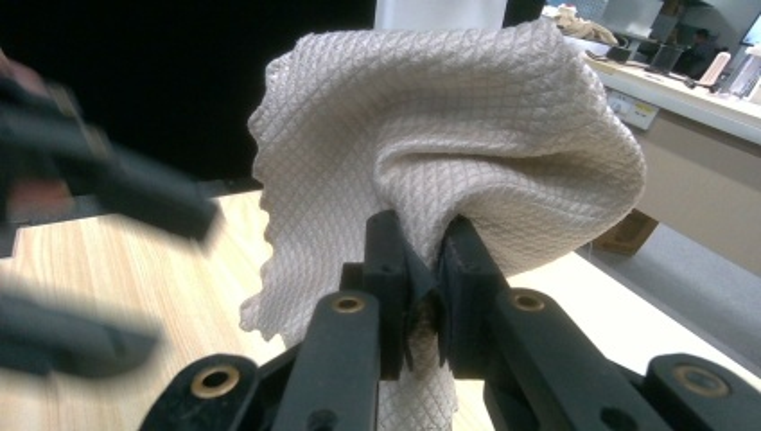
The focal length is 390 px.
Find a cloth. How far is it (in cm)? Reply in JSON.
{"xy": [449, 135], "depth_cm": 9.8}
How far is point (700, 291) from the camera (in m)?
1.693
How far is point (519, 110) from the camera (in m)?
0.091
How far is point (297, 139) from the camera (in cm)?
12.0
